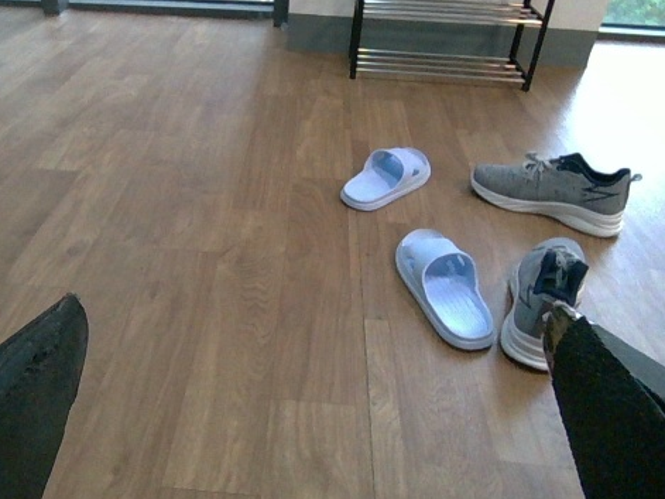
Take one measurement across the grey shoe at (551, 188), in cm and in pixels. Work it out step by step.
Real size ≈ 10.7 cm
Edges: (544, 214), (562, 156)
Size in pixels = √((562 - 544)² + (214 - 156)²) = 61 px
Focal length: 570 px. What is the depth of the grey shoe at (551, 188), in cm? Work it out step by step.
Distance = focal length × real size / size in pixels = 570 × 10.7 / 61 = 100.0 cm
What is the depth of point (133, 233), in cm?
94.7
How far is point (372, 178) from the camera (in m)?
1.07
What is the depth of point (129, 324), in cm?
77.0
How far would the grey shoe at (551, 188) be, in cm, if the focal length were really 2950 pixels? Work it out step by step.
Distance = focal length × real size / size in pixels = 2950 × 10.7 / 61 = 517.5 cm
